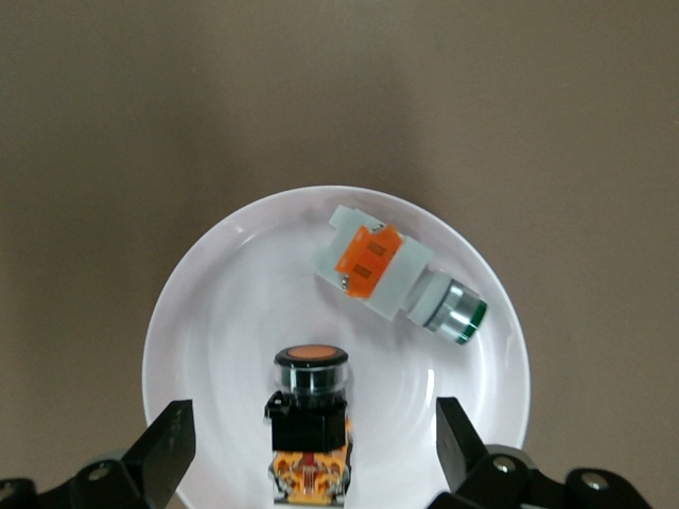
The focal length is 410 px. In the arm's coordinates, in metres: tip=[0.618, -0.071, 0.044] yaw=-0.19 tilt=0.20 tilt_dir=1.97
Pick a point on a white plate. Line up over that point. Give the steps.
White plate: pixel (244, 297)
Going straight down, the gripper lands at: (322, 392)
Offset right in the picture ≈ -0.044 m
Offset up in the picture ≈ 0.040 m
Picture right, in the arm's axes = (cos(yaw), sin(yaw)) = (cos(-0.19), sin(-0.19)) = (0.982, -0.189)
Picture up, in the arm's axes = (-sin(yaw), cos(yaw)) = (0.189, 0.982)
Move = offset right × picture right + offset up × picture up = -0.044 × (0.982, -0.189) + 0.040 × (0.189, 0.982) = (-0.036, 0.048) m
Target = tip + move = (0.618, -0.071) + (-0.036, 0.048) = (0.582, -0.023) m
Distance to move = √((-0.036)² + 0.048²) = 0.060 m
Already lined up (within 0.02 m)? 0.060 ≥ 0.02, so no
